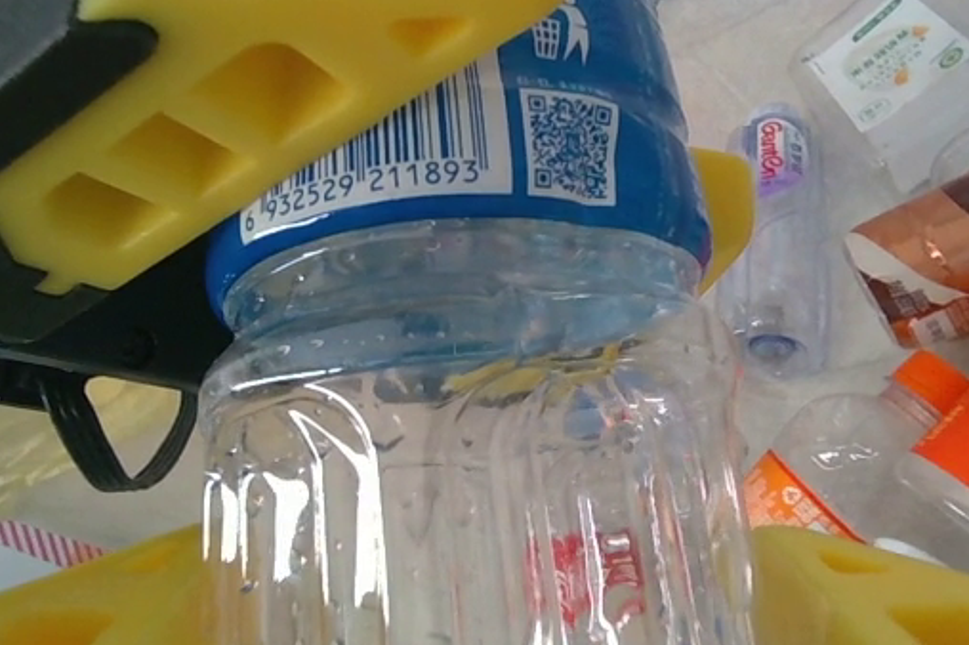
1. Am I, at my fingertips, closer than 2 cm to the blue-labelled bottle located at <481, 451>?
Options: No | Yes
No
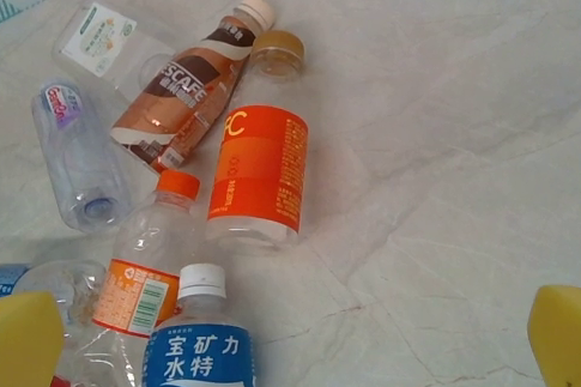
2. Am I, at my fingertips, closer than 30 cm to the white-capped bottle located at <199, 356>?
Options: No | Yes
Yes
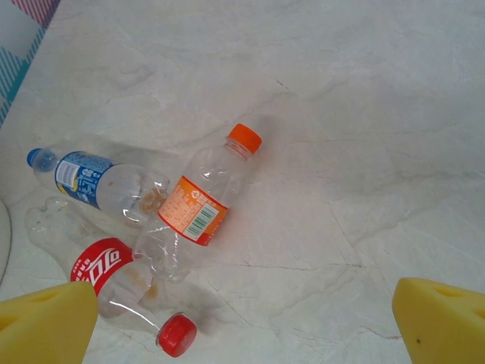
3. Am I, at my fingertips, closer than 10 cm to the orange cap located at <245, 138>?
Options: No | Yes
No
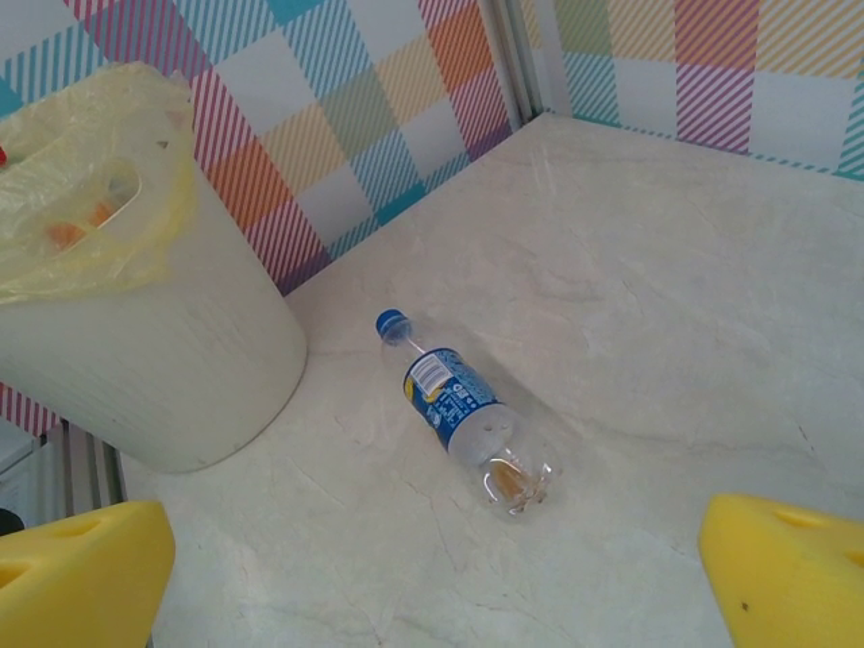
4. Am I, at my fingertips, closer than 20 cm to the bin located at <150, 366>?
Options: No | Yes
No
